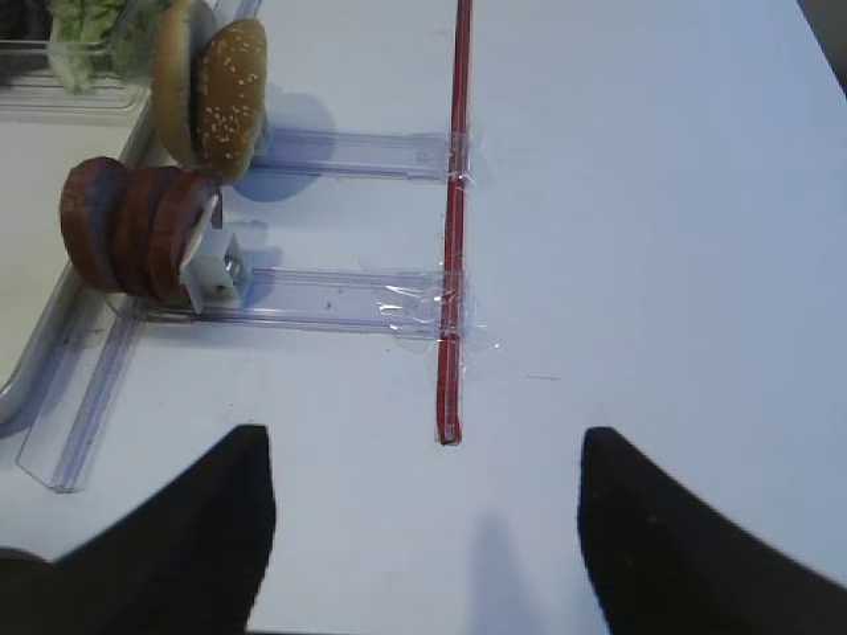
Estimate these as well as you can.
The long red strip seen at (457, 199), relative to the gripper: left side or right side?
Right
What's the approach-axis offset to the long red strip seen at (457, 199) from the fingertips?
28.6 cm
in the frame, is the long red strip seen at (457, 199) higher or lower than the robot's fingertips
Higher
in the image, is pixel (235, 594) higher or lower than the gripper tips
Lower
